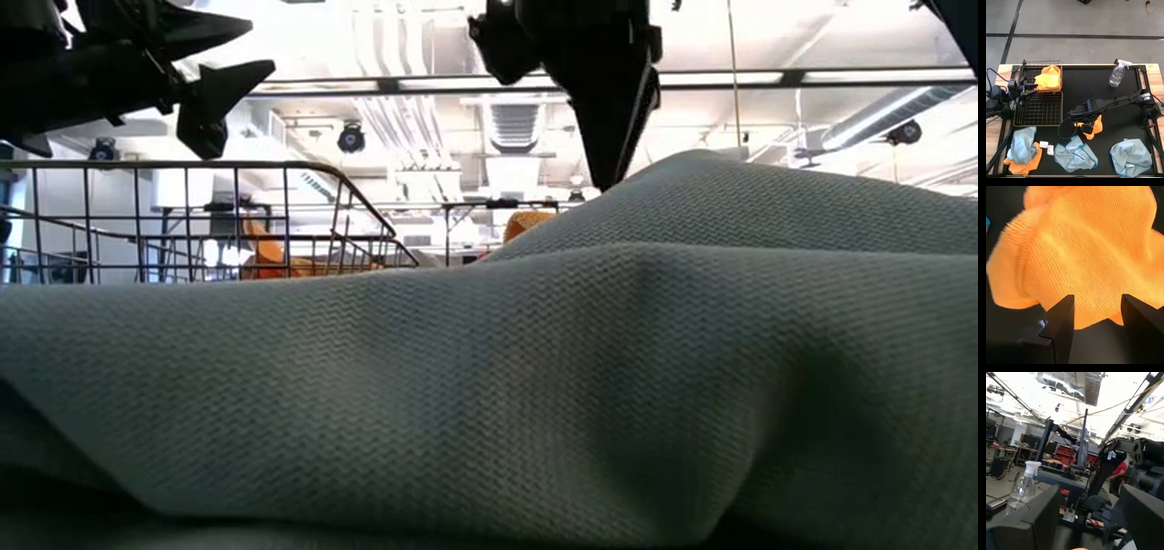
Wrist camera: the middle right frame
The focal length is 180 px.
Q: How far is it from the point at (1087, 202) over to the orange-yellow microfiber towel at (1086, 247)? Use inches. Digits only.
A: 1.7
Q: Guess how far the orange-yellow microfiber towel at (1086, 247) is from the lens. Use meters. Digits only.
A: 0.163
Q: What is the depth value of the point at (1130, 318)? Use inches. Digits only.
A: 3.6
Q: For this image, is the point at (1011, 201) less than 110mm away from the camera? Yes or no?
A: no
